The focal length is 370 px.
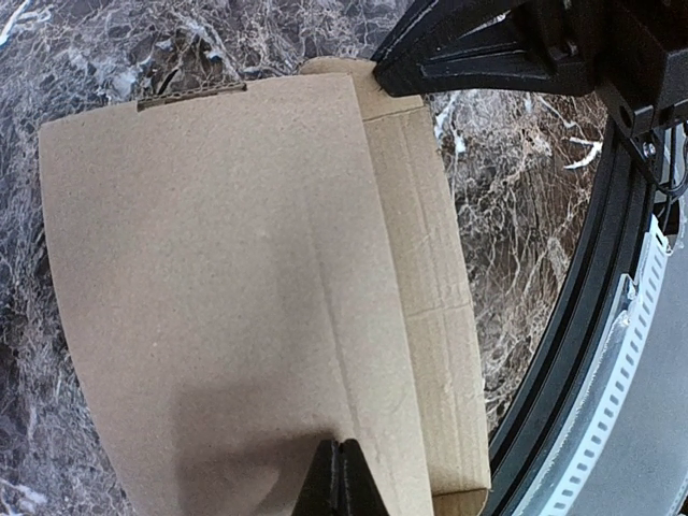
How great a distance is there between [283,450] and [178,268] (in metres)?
0.056

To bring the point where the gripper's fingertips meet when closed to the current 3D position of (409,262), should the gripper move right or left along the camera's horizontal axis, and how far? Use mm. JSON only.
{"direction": "right", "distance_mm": 26}

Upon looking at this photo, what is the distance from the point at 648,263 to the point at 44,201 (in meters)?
0.356

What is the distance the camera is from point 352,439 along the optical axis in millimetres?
88

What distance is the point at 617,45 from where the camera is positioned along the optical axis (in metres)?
0.082

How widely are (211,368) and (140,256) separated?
3.3 cm

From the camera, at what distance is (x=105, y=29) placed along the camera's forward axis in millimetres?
122

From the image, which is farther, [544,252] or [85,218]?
[544,252]

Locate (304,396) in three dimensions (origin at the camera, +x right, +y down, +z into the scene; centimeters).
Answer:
(-0.8, 3.6, 9.3)

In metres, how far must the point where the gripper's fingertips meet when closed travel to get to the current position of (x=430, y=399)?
0.062

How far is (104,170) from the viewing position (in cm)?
7.9

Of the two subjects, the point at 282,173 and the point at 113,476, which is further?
the point at 113,476

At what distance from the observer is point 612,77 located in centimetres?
8.8

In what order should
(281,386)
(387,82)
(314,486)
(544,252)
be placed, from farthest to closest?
(544,252), (387,82), (281,386), (314,486)

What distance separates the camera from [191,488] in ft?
0.274

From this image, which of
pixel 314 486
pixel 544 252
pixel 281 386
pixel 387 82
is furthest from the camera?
pixel 544 252

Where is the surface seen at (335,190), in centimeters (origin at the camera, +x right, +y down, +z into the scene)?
(0.0, -1.8, 9.5)

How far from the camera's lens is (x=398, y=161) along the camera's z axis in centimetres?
13.7

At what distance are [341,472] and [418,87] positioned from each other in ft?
0.399

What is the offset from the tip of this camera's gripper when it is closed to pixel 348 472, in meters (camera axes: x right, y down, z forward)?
(0.001, -0.006, -0.019)

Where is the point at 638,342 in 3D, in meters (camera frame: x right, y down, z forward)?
(0.235, 0.064, 0.213)

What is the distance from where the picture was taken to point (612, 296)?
203mm

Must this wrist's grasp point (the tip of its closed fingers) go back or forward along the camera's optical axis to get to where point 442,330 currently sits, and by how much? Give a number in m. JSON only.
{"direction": "forward", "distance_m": 0.048}

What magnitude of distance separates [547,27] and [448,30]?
0.033 m

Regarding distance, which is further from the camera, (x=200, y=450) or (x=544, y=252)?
(x=544, y=252)

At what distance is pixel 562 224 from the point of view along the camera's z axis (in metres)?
0.190
